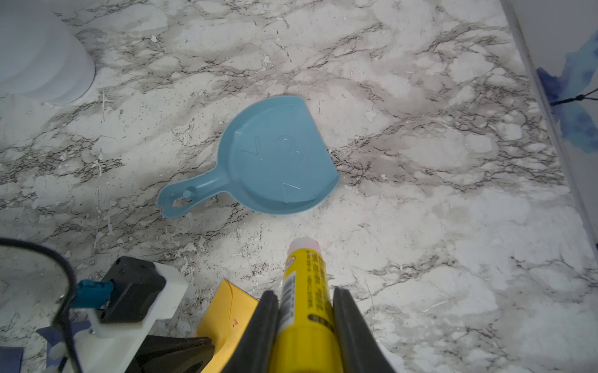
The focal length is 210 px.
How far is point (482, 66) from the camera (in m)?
0.284
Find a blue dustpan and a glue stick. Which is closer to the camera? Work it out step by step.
Blue dustpan: pixel (275, 158), depth ≈ 27.3 cm
Glue stick: pixel (305, 283), depth ≈ 8.3 cm
Depths: 8.3 < 27.3
Closer to the camera: glue stick
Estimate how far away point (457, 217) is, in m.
0.250
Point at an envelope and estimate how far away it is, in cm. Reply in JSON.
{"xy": [226, 310], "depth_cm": 24.3}
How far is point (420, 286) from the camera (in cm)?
23.8
